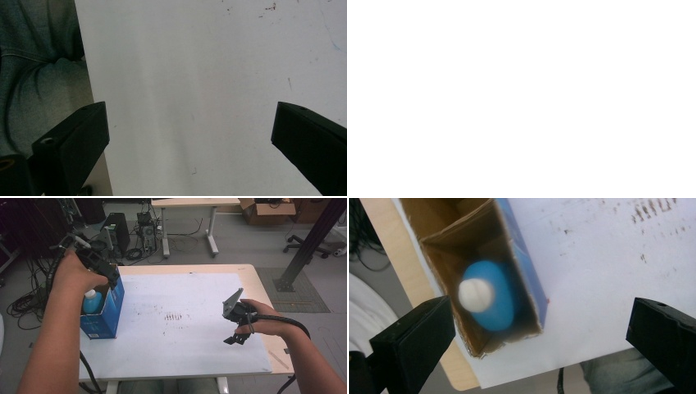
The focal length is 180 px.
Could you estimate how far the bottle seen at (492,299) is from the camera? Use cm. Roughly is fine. 17
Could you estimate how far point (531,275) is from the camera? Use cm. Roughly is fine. 26
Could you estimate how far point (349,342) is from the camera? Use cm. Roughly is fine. 123
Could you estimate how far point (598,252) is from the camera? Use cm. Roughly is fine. 33
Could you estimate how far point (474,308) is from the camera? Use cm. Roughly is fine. 17
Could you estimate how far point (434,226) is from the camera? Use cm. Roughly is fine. 24
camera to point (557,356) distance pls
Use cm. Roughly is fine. 37
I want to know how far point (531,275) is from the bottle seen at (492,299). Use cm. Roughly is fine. 10
